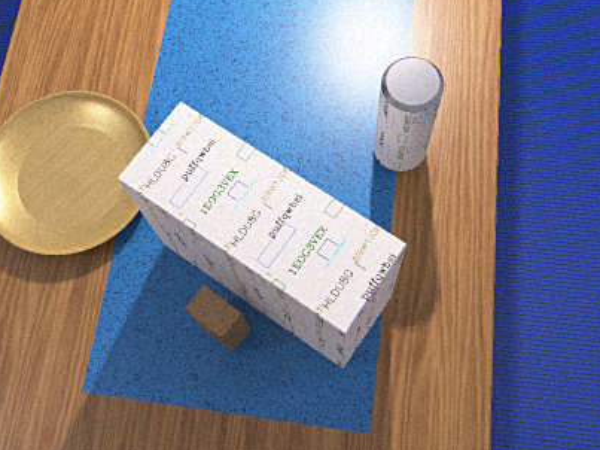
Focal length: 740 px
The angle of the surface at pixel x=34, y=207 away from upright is 89°.
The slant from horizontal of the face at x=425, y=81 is 0°.
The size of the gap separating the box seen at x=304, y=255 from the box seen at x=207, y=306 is 1.7 centimeters.
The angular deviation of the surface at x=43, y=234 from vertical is 67°.
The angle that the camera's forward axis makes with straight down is 19°.
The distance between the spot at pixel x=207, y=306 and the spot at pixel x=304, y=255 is 13.0 centimeters.
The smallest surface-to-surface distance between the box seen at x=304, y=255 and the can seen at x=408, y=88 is 10.9 centimeters.
